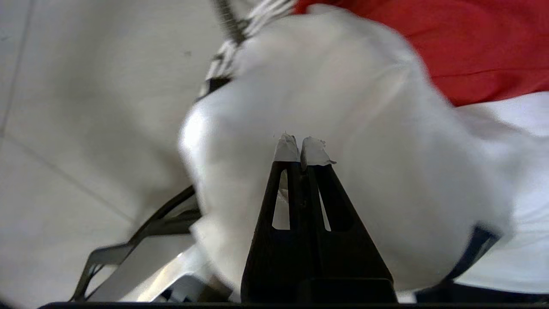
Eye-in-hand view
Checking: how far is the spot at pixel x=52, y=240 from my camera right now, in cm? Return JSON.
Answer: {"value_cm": 82.9}
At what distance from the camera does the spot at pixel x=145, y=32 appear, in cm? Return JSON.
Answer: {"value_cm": 60.0}
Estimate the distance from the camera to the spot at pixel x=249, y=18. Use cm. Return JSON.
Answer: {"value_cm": 23.1}
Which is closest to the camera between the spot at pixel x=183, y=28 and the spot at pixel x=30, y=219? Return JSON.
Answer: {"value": "spot at pixel x=183, y=28"}
